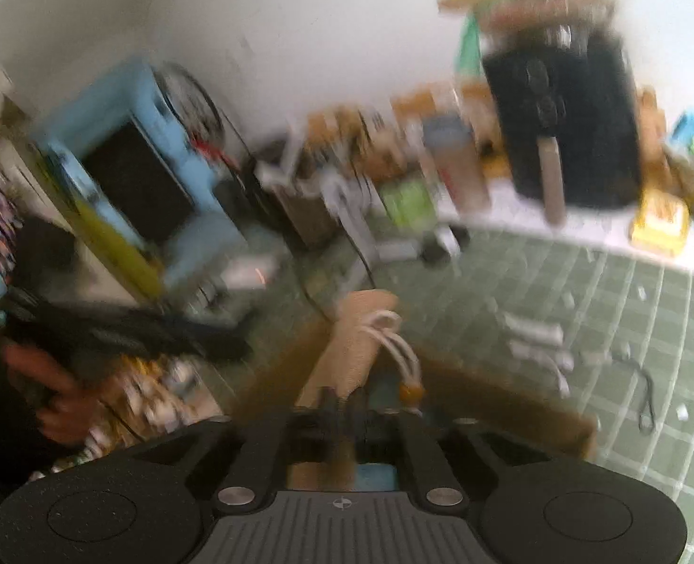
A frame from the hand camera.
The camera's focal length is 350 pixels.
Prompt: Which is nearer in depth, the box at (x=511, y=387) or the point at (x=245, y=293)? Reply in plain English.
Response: The box at (x=511, y=387) is nearer the lens.

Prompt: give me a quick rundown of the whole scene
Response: A black gripper is over a brown box at the edge of a cluttered workbench, with a tan drawstring pouch between its fingers. Small pale pieces and a dark cord lie on the bench, with a tall black object and other clutter towards the wall. The view is tilted and rather blurry.

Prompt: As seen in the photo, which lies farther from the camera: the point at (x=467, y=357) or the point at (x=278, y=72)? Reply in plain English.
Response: The point at (x=278, y=72) is deeper.

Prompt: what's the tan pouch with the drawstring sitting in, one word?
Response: Box

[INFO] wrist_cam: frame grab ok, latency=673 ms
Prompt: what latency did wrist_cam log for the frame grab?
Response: The logged latency was 673 ms.

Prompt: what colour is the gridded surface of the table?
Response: The gridded table surface is green.

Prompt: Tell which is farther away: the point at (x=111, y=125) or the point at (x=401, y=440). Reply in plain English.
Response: The point at (x=111, y=125), I'd say.

